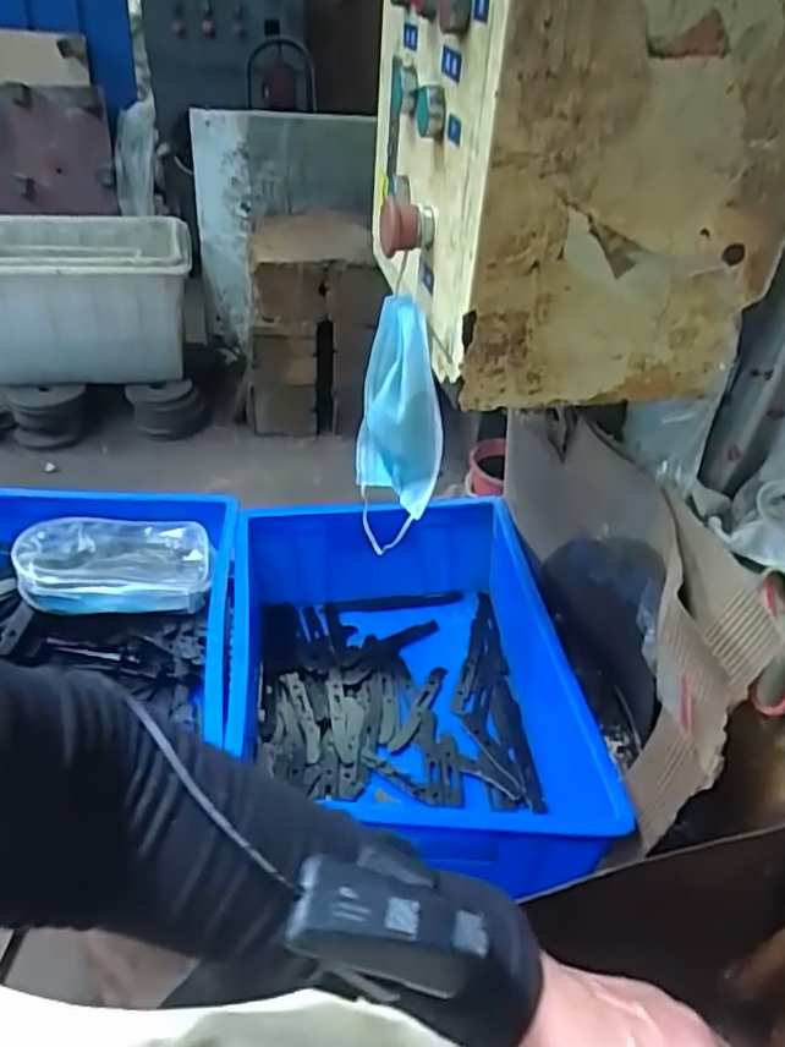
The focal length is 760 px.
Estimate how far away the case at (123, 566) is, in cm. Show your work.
Edges: (12, 566), (211, 566)
True size: about 21.3 cm
Apparent size = 211 - 12 = 199 px
Distance from the camera = focal length * true size / apparent size = 760 * 21.3 / 199 = 81.3 cm
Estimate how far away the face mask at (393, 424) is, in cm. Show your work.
Edges: (395, 294), (395, 547)
True size: about 20.3 cm
Apparent size = 547 - 294 = 253 px
Distance from the camera = focal length * true size / apparent size = 760 * 20.3 / 253 = 61.0 cm
